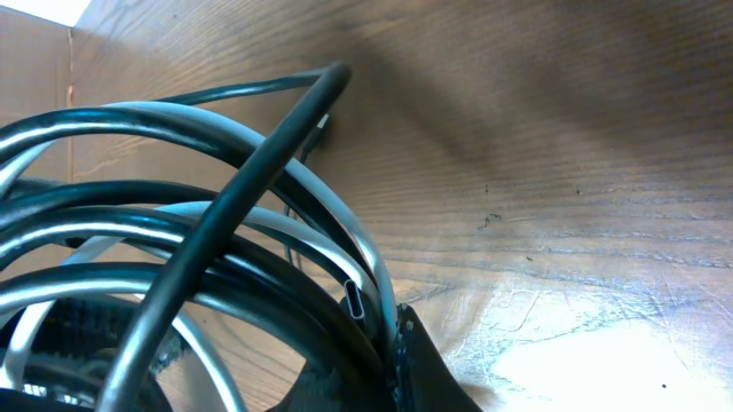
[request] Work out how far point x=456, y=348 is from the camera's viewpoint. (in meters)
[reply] 0.226 m, roughly.
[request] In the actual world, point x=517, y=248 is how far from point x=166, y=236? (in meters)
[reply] About 0.179 m.
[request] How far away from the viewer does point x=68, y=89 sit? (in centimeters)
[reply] Its depth is about 83.8 cm.
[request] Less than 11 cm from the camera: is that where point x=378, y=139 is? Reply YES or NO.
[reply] NO
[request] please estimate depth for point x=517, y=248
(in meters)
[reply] 0.204 m.
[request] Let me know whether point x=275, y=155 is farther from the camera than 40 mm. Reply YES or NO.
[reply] YES
